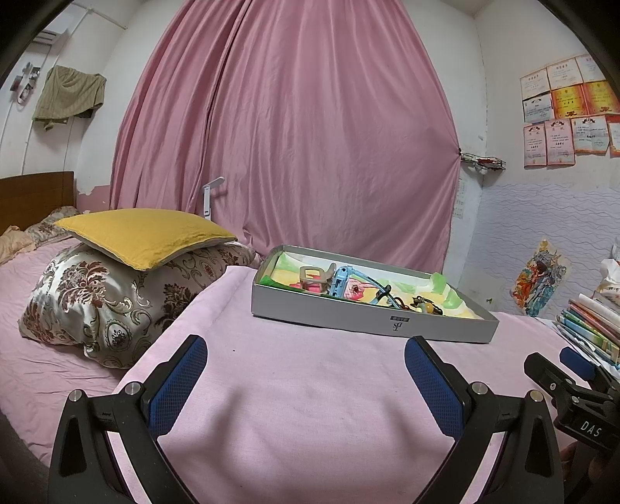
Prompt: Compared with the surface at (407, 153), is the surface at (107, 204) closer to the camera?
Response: no

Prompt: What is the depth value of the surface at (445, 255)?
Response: 1.40 m

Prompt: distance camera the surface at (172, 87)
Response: 1.11 m

